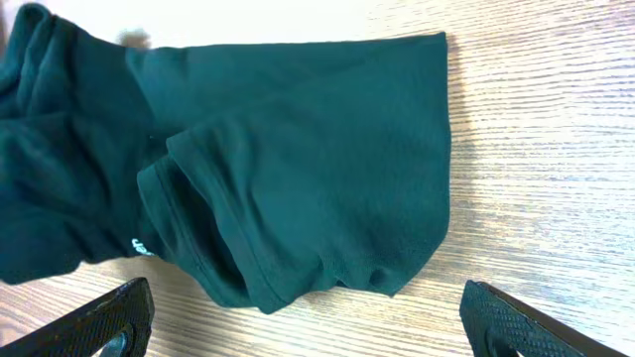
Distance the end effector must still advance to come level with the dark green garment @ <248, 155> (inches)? 4.8
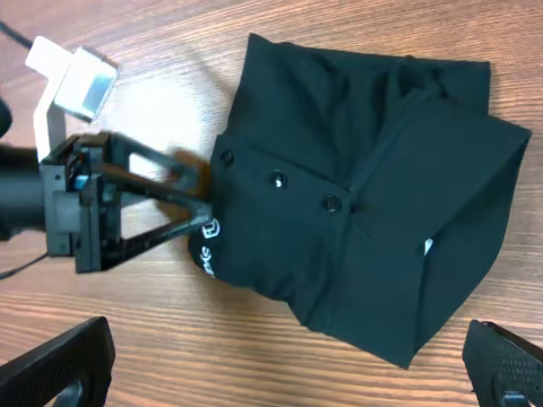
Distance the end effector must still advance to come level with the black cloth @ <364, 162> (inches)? 6.8
